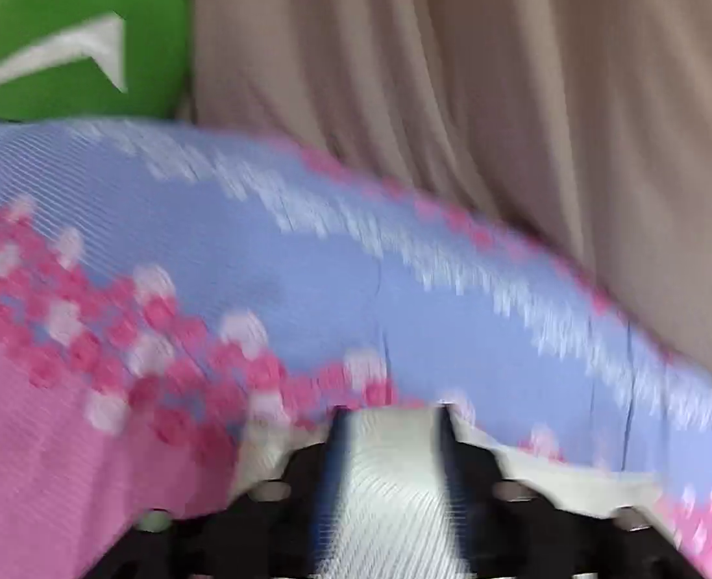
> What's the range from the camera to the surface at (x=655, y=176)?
29.1 cm
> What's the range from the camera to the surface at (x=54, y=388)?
22.3 cm
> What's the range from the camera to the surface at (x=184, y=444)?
23.9 cm
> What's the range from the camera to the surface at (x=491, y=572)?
6.6 cm
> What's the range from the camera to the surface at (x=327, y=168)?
46.8 cm
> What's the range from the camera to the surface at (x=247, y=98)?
41.7 cm
